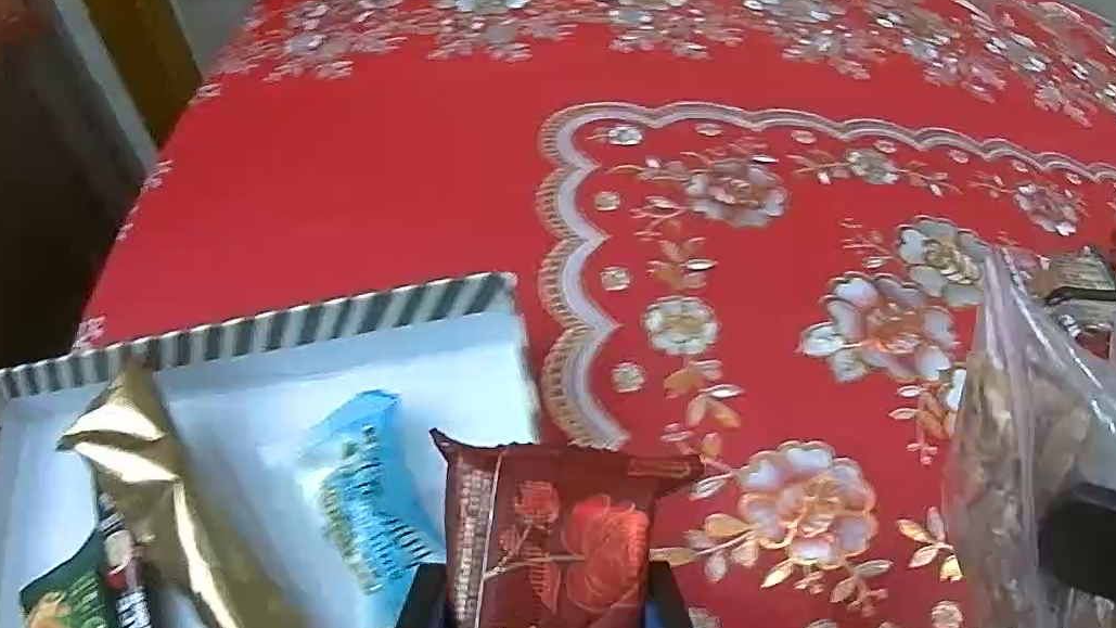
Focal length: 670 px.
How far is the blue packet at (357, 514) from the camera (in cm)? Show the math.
True size ~ 3.0 cm
Edges: (320, 526), (416, 495)
Size in the image = sqrt((416 - 320)**2 + (526 - 495)**2) = 101 px
Distance = focal length * true size / size in the image = 670 * 3.0 / 101 = 19.9 cm
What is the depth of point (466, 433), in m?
0.222
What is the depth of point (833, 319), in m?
0.246
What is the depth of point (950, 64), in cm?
34.6
